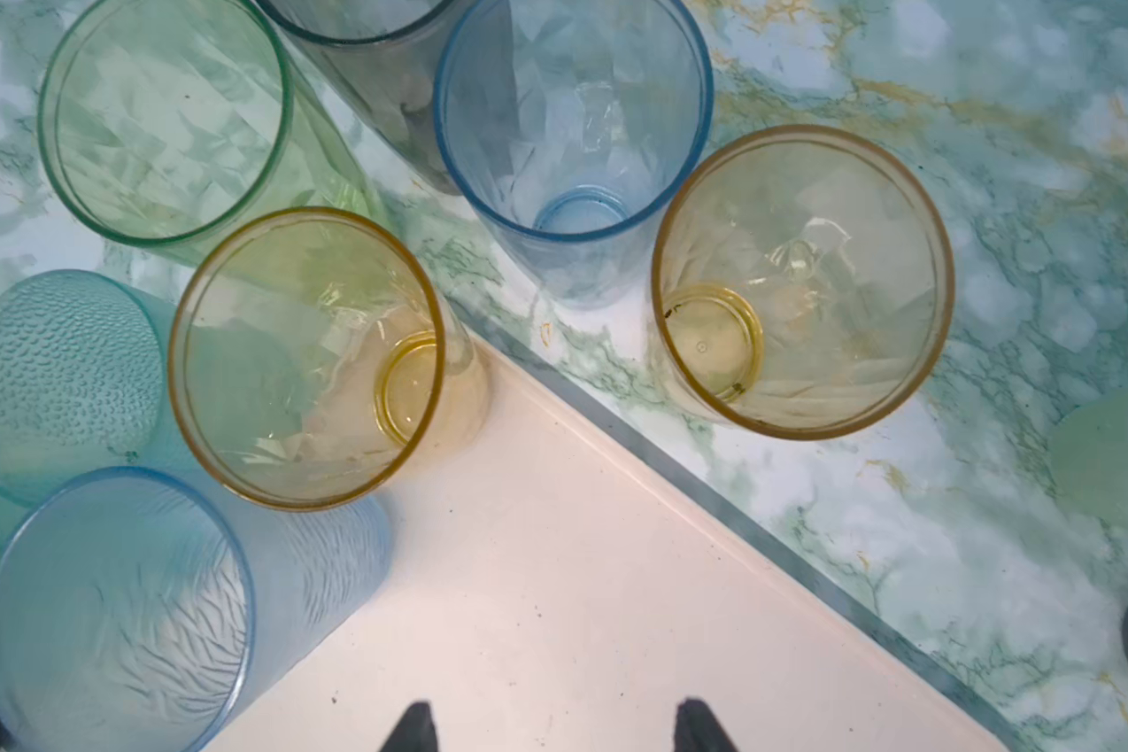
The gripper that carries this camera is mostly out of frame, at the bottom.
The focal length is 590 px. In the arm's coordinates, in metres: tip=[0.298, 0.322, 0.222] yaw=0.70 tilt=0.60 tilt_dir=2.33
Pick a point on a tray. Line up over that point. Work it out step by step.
Tray: at (574, 579)
Where the gripper would land: (557, 563)
Offset right in the picture ≈ 0.009 m
Offset up in the picture ≈ -0.008 m
Picture right, in the arm's axes = (cos(yaw), sin(yaw)) = (cos(0.70), sin(0.70)) = (0.765, 0.644)
Picture up, in the arm's axes = (-sin(yaw), cos(yaw)) = (-0.644, 0.765)
Move = offset right × picture right + offset up × picture up = 0.009 × (0.765, 0.644) + (-0.008) × (-0.644, 0.765) = (0.012, 0.000) m
New position = tip + move = (0.298, 0.322) + (0.012, 0.000) = (0.310, 0.322) m
Distance to move = √(0.012² + 0.000²) = 0.012 m
Lined up already (within 0.02 m)? 0.012 < 0.02, so yes
